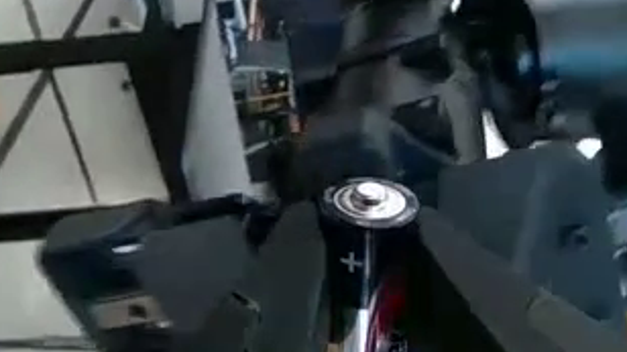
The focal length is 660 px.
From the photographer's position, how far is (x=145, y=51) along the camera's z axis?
1.278m

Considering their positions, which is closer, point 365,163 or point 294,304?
point 294,304

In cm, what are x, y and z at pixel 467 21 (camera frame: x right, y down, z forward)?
(5.3, -5.4, 22.7)

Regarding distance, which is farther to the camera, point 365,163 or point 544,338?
point 365,163

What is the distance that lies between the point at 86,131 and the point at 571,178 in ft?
11.451

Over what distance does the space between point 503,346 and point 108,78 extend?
3.970 meters

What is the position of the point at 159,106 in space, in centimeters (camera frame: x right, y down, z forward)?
(-30.5, -13.9, 130.0)

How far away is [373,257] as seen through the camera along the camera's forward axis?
92 millimetres

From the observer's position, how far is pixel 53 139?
299.4 centimetres

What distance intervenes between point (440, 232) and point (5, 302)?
263.7cm

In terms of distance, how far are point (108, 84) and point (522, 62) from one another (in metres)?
3.837

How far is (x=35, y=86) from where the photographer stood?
2.820 m

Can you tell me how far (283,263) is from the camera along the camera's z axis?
0.270 ft

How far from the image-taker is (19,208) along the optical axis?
2.608 m

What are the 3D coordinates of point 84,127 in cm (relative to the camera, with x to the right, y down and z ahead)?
(-118.6, -25.6, 338.2)

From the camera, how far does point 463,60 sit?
8.27 inches

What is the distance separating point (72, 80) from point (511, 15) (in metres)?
3.339

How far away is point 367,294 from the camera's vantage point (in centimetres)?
9.4

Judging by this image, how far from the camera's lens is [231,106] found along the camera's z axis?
4.793 feet
